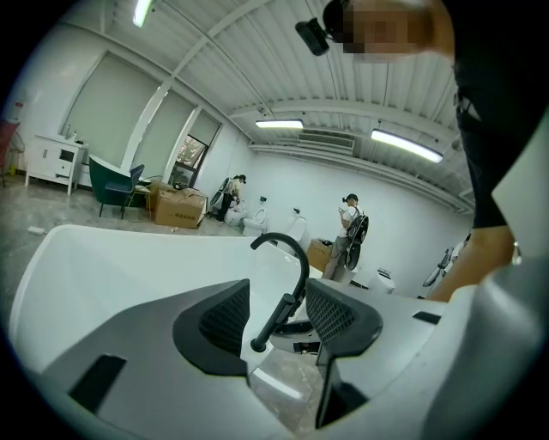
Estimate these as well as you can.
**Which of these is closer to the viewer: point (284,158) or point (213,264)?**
point (213,264)

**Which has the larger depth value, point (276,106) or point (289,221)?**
point (289,221)

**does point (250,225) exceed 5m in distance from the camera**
no

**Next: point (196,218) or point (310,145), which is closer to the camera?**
point (196,218)

